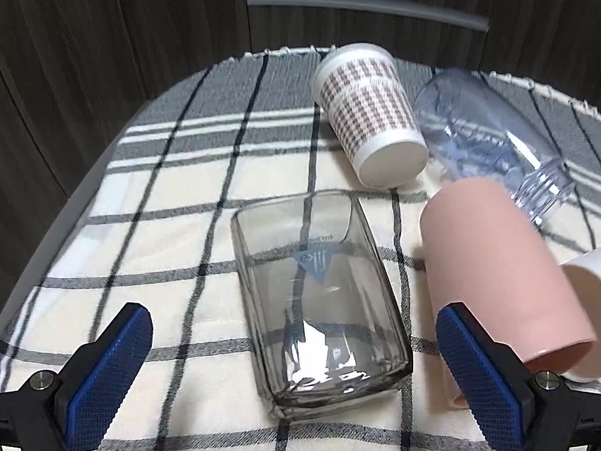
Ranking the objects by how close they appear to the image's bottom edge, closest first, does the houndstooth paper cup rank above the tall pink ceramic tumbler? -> no
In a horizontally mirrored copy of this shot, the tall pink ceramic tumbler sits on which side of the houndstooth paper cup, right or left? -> left
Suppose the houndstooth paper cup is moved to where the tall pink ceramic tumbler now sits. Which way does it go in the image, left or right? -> right
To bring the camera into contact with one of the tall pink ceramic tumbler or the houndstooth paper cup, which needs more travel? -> the houndstooth paper cup
